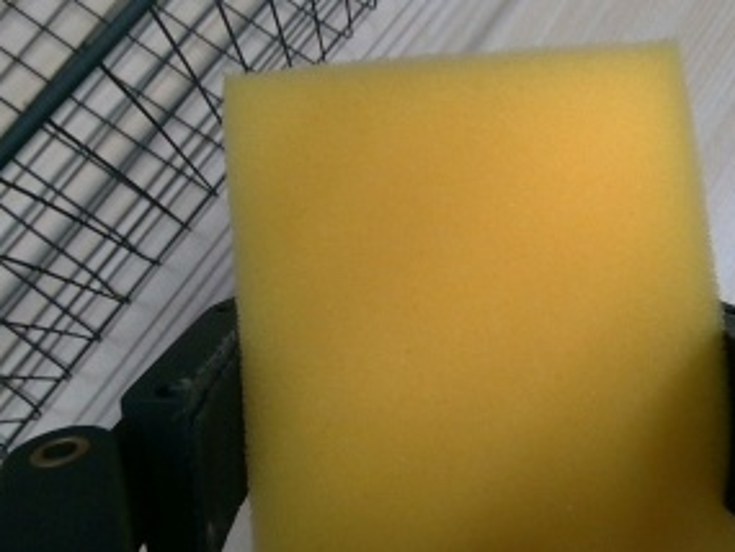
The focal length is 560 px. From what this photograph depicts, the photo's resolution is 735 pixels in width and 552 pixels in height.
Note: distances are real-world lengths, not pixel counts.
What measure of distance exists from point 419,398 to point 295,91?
4.8 cm

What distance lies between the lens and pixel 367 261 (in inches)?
3.17

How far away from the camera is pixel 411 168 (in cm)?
8.1

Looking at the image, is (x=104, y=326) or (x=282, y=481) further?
(x=104, y=326)

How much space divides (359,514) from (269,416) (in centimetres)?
1.9

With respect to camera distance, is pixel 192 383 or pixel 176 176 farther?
pixel 176 176

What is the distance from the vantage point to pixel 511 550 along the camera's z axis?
7.6 cm

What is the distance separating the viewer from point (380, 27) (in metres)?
0.18

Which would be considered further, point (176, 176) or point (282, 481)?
point (176, 176)

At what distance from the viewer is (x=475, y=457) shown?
0.08 m

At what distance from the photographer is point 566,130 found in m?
0.08

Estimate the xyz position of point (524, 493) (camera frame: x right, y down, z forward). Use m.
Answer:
(0.022, 0.031, 0.076)

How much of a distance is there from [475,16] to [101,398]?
0.545ft

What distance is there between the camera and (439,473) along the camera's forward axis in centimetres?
7.7

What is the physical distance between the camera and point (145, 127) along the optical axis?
0.18 meters

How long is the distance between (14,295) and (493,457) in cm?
15.6

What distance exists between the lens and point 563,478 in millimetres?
76

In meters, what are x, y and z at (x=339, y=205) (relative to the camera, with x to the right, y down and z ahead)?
(-0.004, -0.010, 0.082)

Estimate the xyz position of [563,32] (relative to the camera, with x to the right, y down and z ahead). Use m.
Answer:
(0.066, -0.082, 0.183)

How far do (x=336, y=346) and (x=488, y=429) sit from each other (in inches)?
0.96
